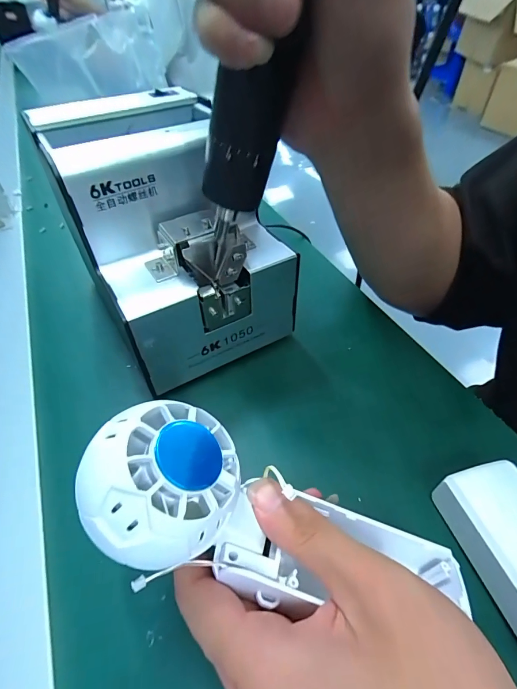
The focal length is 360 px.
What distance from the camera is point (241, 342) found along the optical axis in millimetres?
273

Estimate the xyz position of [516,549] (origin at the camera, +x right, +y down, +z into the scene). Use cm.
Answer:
(12.6, 10.0, 17.1)

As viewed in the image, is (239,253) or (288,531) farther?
(239,253)

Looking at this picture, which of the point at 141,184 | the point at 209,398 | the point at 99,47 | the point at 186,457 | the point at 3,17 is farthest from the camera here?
the point at 3,17

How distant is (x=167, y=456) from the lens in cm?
12.8

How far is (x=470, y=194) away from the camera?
288 mm

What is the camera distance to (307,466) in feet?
0.791

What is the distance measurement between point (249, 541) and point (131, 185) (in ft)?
0.664

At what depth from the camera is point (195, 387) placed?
27.0cm

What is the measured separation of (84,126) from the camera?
0.829 ft

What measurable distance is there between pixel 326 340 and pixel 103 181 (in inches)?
8.07

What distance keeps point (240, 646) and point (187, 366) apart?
17.1 cm

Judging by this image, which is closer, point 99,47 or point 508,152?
point 508,152

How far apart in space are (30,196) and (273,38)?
46.1 centimetres

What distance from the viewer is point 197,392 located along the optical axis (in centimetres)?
26.9

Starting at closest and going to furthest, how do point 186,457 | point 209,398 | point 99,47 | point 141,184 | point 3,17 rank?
1. point 186,457
2. point 141,184
3. point 209,398
4. point 99,47
5. point 3,17

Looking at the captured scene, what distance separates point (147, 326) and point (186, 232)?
6.3 cm

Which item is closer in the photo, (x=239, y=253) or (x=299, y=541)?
(x=299, y=541)

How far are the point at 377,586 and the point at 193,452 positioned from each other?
0.081 m

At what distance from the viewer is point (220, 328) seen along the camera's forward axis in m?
0.251

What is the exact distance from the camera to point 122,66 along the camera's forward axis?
429 mm

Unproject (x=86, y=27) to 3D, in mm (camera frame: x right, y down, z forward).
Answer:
(-176, -324, 377)

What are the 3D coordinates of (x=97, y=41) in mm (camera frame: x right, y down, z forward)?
(-171, -320, 389)
